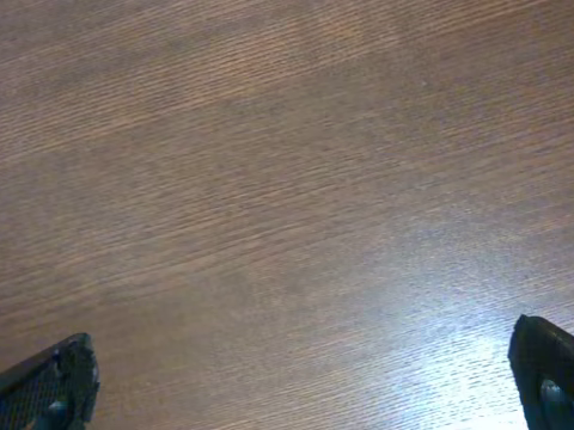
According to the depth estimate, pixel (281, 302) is 249 mm from the camera.
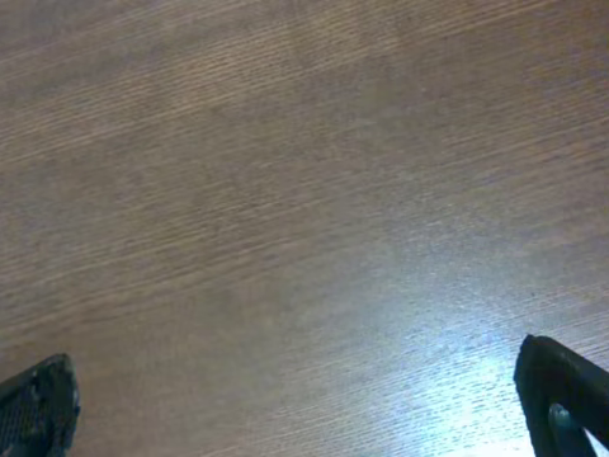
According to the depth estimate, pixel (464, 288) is 258 mm from the camera.
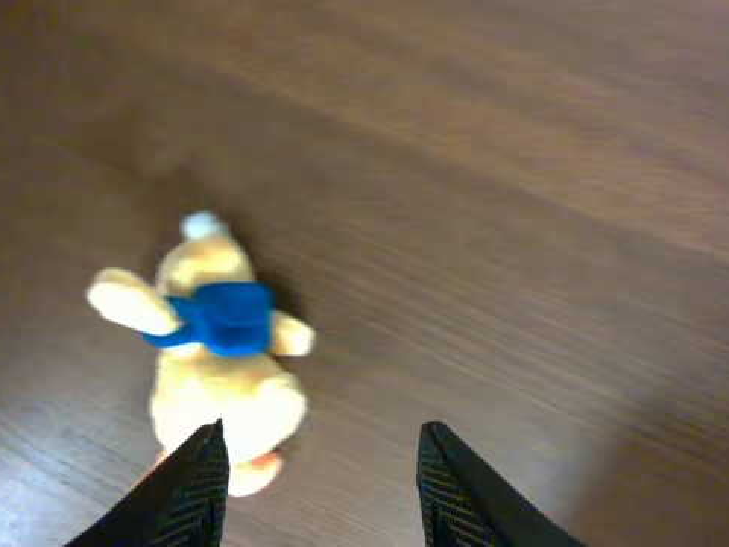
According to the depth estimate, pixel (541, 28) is 270 mm from the camera.
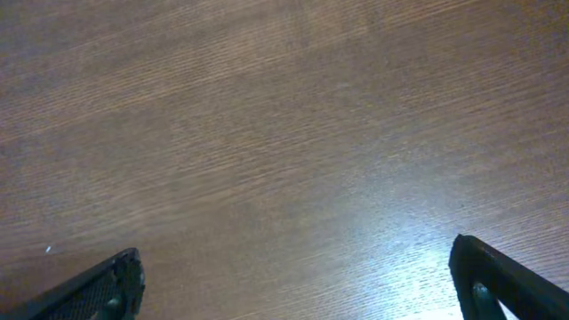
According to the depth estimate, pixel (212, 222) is 248 mm from the camera.
